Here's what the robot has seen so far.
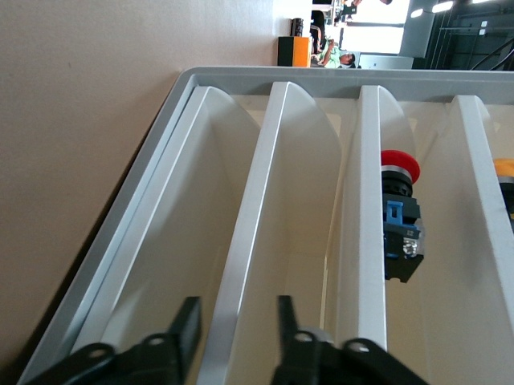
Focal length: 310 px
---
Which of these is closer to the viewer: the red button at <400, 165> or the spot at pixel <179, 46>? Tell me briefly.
The red button at <400, 165>, it seems.
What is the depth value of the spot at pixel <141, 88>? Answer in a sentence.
That's 209 mm.
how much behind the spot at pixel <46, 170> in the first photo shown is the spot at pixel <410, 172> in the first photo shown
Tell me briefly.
Around 58 mm deeper.
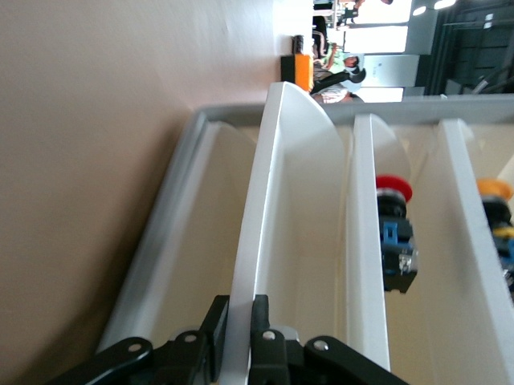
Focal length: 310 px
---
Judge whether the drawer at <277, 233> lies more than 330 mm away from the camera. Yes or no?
no
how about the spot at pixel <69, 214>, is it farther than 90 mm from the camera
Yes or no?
yes
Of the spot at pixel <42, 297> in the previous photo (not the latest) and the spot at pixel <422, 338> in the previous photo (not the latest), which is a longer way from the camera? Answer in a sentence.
That's the spot at pixel <422, 338> in the previous photo (not the latest).
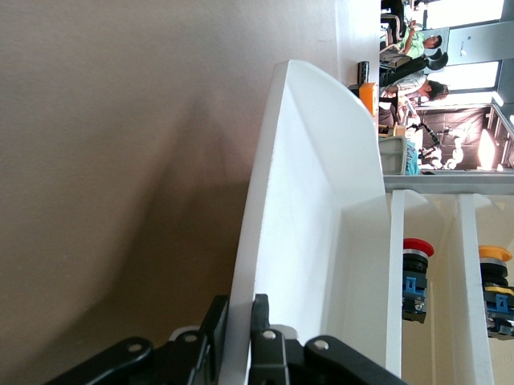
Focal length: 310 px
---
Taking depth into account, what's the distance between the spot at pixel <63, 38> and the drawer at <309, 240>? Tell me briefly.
approx 234 mm
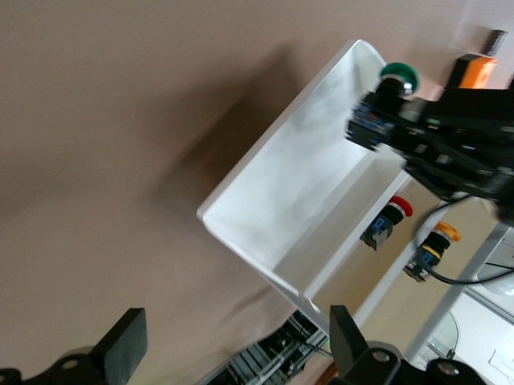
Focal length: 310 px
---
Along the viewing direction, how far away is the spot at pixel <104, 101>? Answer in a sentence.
I'd estimate 266 mm.
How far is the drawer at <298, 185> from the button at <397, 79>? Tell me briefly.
Around 164 mm, point to point.
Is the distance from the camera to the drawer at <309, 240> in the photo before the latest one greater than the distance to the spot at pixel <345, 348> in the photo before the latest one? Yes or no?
yes
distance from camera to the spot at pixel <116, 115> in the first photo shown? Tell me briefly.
186 mm or so.
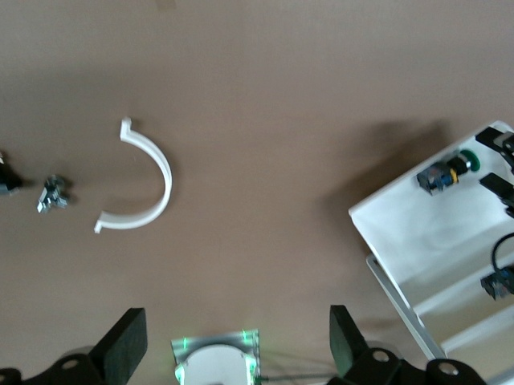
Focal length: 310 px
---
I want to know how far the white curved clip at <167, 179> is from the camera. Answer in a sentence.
I'd estimate 479 mm.
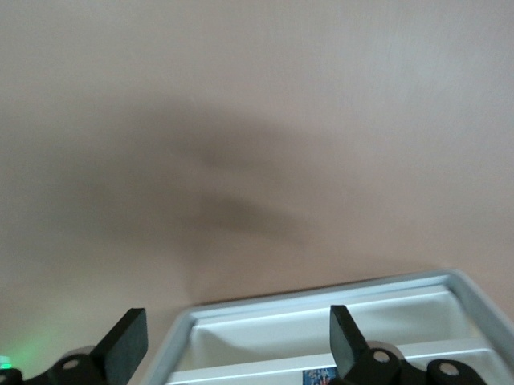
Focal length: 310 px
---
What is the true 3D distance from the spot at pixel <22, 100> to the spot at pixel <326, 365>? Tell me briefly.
Roughly 350 mm.
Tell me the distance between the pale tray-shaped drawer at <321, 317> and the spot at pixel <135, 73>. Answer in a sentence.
I get 275 mm.
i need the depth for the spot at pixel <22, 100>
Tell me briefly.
Depth: 288 mm.
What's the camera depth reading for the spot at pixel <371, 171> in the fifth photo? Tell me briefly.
Maybe 545 mm.
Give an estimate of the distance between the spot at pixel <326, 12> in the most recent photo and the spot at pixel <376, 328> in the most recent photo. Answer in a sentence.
I get 265 mm.
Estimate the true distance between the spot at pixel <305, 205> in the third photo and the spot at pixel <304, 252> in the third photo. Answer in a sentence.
The distance is about 43 mm.
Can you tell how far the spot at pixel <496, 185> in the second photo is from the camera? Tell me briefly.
Close to 210 mm.
